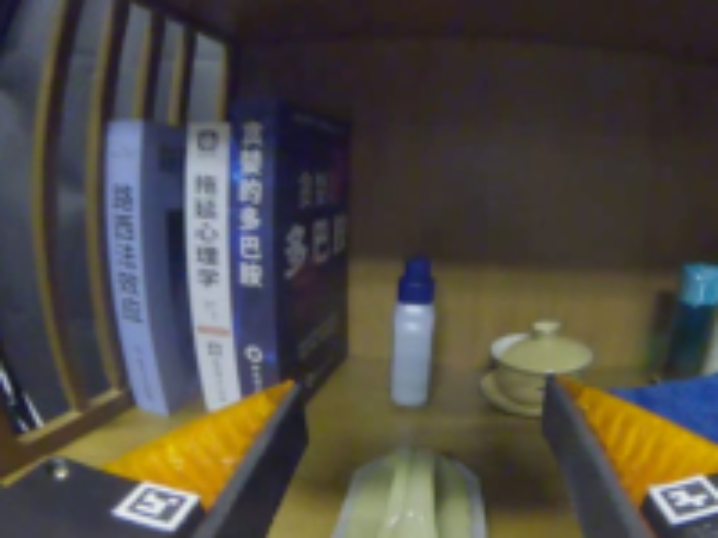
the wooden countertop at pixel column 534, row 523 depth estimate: 222 millimeters
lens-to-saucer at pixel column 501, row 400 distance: 349 millimeters
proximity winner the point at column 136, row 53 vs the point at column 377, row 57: the point at column 136, row 53
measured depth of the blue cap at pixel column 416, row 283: 353 millimeters
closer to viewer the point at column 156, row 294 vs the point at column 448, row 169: the point at column 156, row 294
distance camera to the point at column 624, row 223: 389 millimeters
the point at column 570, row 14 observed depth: 288 millimeters
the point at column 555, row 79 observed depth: 373 millimeters
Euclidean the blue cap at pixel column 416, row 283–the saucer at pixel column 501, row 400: 129 millimeters
